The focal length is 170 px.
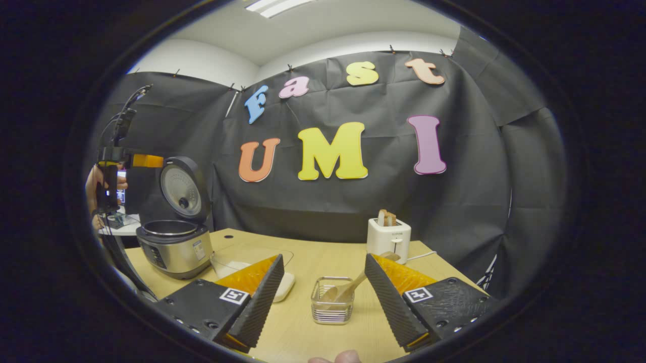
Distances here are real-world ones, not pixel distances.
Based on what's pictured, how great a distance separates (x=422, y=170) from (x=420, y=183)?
65 mm

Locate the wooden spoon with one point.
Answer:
(354, 286)

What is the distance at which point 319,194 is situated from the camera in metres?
0.803

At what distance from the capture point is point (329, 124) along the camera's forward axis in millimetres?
785

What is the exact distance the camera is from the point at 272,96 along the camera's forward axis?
99.1 cm

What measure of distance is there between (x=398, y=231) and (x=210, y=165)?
130.7 centimetres

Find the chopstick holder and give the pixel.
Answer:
(332, 300)

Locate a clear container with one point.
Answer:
(250,259)

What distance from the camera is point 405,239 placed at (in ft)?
1.534

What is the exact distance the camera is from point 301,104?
2.860 ft

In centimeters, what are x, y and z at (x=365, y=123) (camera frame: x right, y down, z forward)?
(21.2, -39.9, 70.8)

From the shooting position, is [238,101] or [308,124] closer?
[308,124]

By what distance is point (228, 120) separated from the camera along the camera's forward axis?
43.00 inches

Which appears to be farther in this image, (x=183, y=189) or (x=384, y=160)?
(x=384, y=160)

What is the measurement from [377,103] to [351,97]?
15.3cm

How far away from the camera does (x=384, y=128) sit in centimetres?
66.9

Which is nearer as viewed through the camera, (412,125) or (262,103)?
(412,125)

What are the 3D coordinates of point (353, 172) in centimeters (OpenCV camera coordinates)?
(14.7, -12.5, 73.2)

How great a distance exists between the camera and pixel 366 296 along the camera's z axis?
331 millimetres

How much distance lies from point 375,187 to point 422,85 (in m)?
0.700
